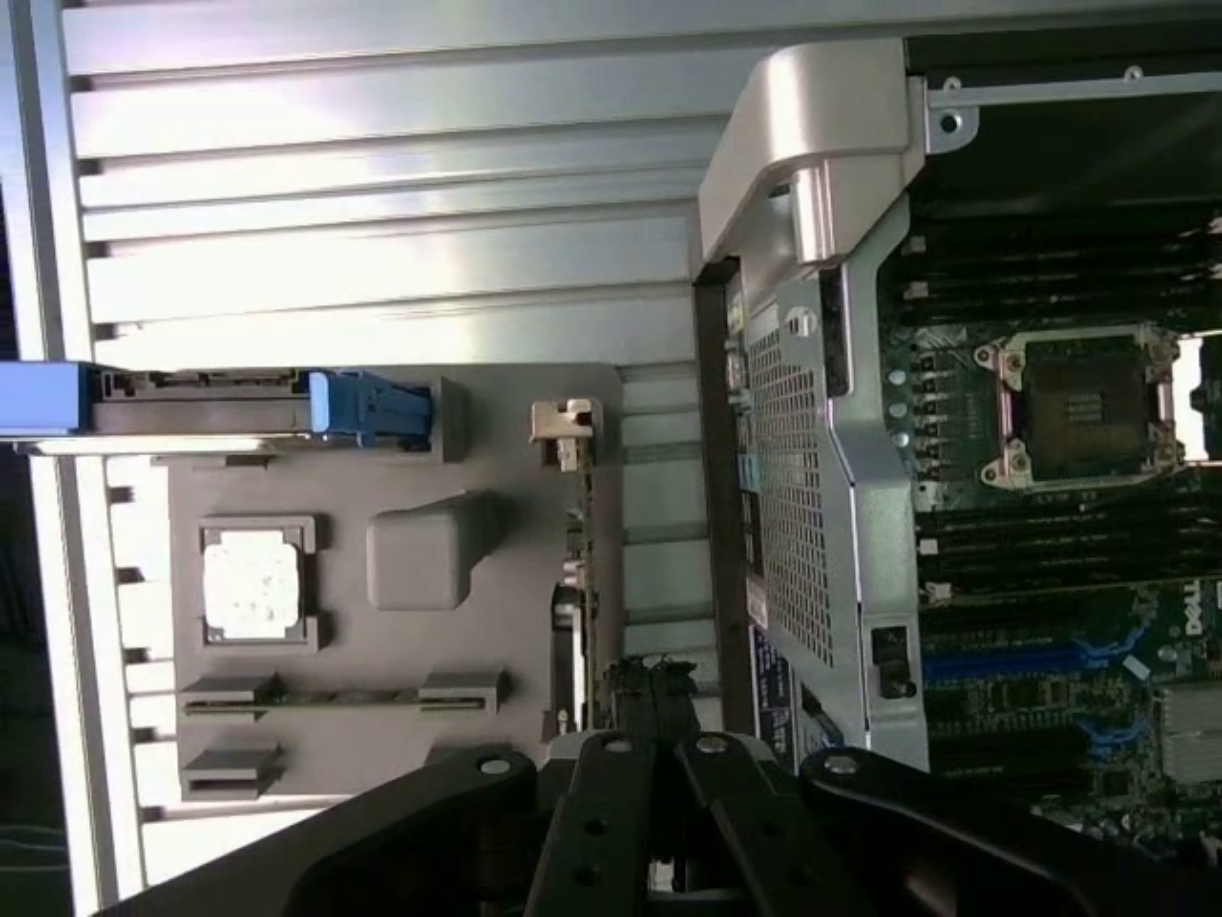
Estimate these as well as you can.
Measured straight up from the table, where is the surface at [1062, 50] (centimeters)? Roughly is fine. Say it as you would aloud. fifteen centimetres
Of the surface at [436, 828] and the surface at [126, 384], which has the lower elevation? the surface at [126, 384]
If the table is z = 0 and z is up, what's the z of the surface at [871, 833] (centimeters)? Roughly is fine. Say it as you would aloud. twenty-six centimetres
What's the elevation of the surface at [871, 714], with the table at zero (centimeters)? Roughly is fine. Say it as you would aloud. fifteen centimetres
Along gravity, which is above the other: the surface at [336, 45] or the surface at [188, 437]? the surface at [188, 437]
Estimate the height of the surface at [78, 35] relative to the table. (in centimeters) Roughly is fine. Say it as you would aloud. zero centimetres
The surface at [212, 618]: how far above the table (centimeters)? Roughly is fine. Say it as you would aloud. two centimetres
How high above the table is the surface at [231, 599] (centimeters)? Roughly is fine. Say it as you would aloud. two centimetres
